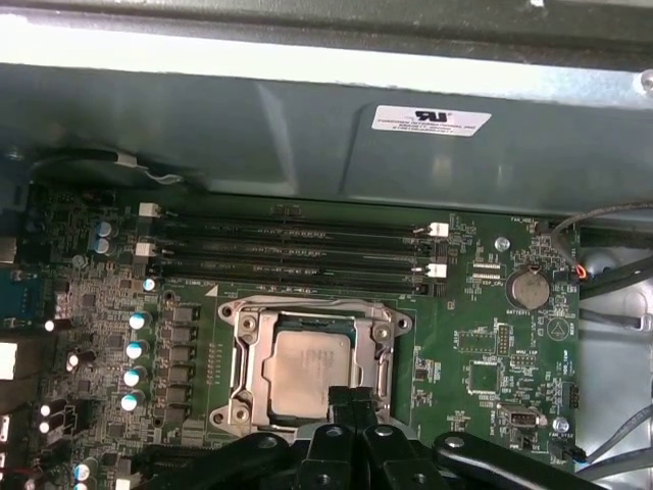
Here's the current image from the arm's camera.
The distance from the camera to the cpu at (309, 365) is 8 inches.
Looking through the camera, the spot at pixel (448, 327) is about 9 inches away.
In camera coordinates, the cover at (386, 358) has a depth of 8 inches.
